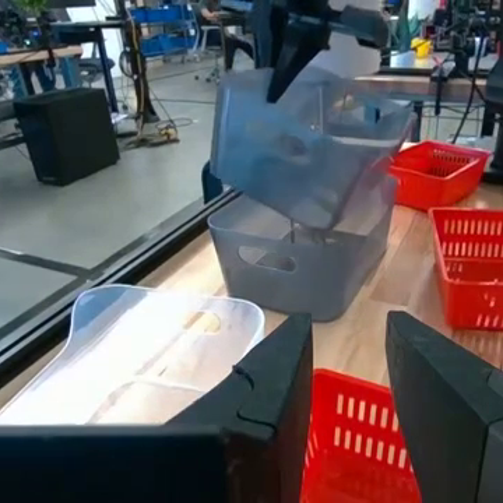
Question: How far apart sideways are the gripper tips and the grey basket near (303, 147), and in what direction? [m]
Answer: Probably 0.018 m to the left.

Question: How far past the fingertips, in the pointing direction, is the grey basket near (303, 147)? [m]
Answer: Still 0.249 m.

